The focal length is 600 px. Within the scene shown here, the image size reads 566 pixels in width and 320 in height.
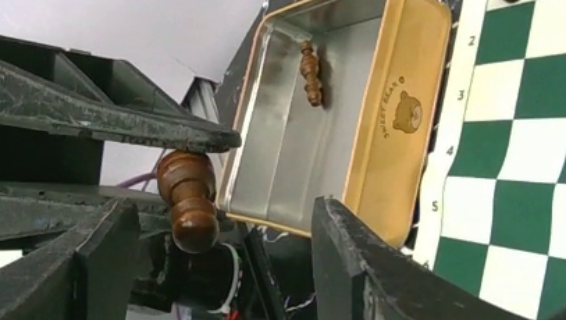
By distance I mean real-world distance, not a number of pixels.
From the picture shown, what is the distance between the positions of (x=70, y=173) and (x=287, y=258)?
0.324m

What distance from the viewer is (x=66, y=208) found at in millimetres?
161

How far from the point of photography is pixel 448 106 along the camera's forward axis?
398 millimetres

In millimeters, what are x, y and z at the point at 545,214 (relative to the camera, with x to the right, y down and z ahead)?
(136, 28, 319)

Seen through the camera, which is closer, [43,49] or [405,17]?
[43,49]

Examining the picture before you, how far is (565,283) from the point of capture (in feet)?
0.992

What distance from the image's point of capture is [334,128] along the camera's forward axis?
49.8 cm

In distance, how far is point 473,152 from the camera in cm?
37.1

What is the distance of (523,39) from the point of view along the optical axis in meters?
0.361

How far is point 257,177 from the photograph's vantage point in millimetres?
540

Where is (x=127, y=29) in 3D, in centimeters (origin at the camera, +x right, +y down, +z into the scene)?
(-18.8, -15.6, 71.3)

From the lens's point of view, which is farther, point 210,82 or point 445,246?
point 210,82

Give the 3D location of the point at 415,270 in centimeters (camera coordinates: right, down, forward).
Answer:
(2.1, 1.7, 9.8)

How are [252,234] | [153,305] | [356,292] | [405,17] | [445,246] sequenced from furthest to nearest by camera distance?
[252,234]
[153,305]
[405,17]
[445,246]
[356,292]

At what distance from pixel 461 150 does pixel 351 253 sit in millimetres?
294

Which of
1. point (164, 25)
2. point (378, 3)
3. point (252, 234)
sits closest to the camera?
point (378, 3)

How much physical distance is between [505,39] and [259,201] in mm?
255

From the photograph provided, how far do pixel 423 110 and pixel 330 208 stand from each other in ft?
0.937

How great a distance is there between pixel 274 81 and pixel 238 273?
0.585 feet

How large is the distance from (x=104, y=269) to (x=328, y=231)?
43mm

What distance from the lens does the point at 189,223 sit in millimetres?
142

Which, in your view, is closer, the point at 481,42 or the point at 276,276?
the point at 481,42

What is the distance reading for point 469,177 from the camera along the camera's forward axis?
368 mm
